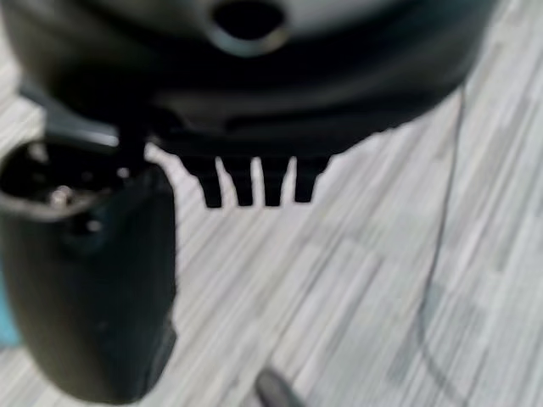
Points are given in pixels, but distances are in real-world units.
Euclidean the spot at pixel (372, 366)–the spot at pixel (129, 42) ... 23 inches
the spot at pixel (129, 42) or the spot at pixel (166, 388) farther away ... the spot at pixel (166, 388)
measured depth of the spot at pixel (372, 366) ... 19 inches
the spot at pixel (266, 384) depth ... 20 inches
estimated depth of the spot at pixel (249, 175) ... 5 inches
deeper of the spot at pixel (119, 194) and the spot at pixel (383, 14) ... the spot at pixel (119, 194)
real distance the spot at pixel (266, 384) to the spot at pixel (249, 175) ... 22 inches
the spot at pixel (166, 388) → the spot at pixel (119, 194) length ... 26 inches
